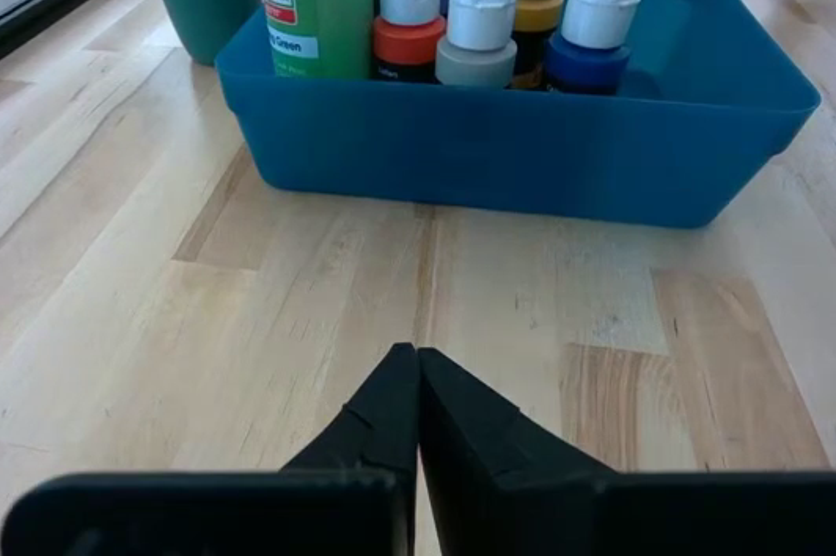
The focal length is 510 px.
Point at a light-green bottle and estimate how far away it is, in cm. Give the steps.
Location: (316, 27)
Edges: (269, 35), (371, 35)
Apparent size = 371 - 269 = 102 px
True size ~ 4.6 cm
Depth = focal length * true size / apparent size = 510 * 4.6 / 102 = 23.0 cm
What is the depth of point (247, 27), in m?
0.244
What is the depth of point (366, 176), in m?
0.254
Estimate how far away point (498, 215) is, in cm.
25.7
